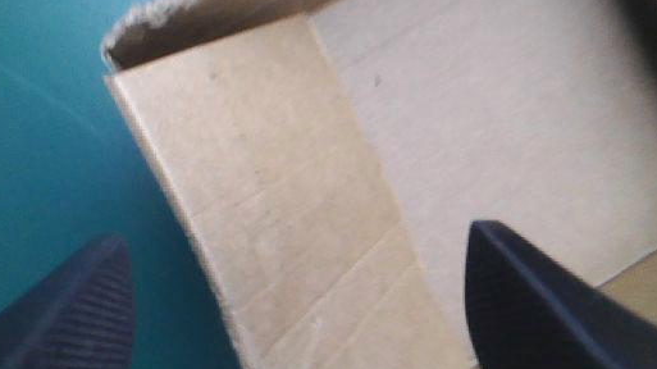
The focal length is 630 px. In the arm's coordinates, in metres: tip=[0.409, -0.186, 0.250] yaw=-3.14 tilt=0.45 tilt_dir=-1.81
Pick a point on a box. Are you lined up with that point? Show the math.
Box: pixel (447, 51)
Going straight down, the gripper lands at: (252, 205)
Offset right in the image ≈ 0.091 m
Offset up in the image ≈ 0.067 m
Image right, in the arm's axes = (cos(yaw), sin(yaw)) = (cos(-3.14), sin(-3.14)) = (-1.000, -0.002)
Image up, in the arm's axes = (-sin(yaw), cos(yaw)) = (0.002, -1.000)
Move = offset right × image right + offset up × image up = 0.091 × (-1.000, -0.002) + 0.067 × (0.002, -1.000) = (-0.091, -0.067) m
Goal = tip + move = (0.409, -0.186) + (-0.091, -0.067) = (0.318, -0.253) m
Distance to move = √((-0.091)² + (-0.067)²) = 0.113 m
Lined up (within 0.02 m)? 0.113 ≥ 0.02, so no
